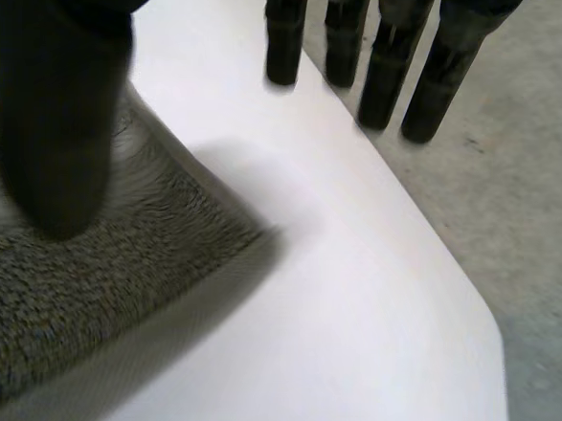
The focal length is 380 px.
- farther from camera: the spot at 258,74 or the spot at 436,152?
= spot at 436,152
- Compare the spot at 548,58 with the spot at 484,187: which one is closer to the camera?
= spot at 548,58
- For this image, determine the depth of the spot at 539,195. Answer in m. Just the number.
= 0.478
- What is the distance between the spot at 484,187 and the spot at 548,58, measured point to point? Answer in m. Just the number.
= 0.165
